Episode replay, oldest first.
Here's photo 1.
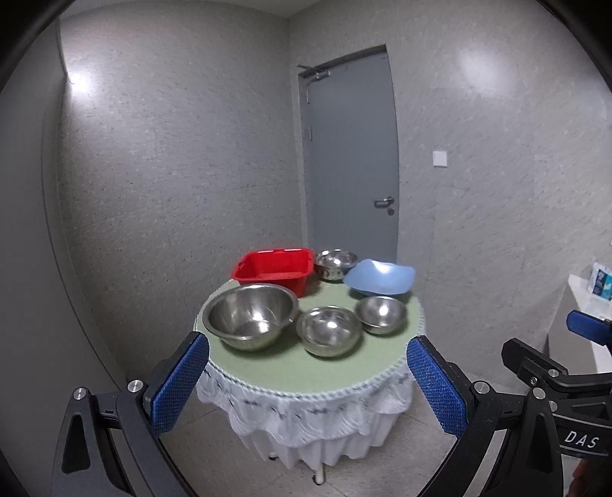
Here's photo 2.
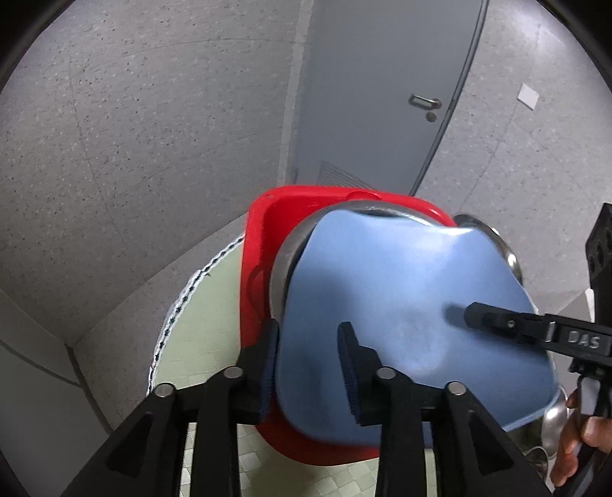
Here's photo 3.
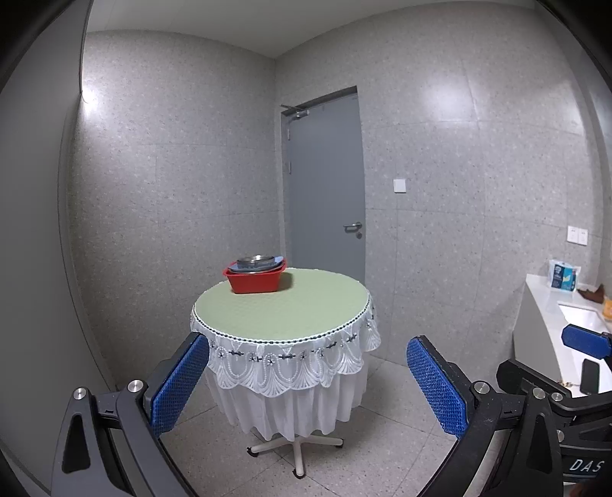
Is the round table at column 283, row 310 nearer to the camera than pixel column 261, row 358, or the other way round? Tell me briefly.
pixel column 261, row 358
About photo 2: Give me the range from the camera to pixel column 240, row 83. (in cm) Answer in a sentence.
It's about 93cm away.
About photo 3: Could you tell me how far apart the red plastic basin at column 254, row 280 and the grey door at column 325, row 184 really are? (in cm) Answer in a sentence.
It comes to 141cm.
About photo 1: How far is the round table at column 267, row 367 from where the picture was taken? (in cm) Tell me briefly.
48cm from the camera.
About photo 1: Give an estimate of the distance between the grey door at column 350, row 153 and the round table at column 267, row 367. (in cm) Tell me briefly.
Somewhere around 163cm.
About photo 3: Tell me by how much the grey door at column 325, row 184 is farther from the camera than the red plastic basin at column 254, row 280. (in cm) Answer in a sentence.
The grey door at column 325, row 184 sits 113cm further back.
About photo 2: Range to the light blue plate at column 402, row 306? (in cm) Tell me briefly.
Depth: 16cm.
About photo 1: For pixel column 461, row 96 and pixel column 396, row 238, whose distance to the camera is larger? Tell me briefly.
Pixel column 396, row 238.
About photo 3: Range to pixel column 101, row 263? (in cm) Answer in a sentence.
It's 120cm away.
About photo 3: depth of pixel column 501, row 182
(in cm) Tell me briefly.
Approximately 100cm.
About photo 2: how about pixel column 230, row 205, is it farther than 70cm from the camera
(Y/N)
Y
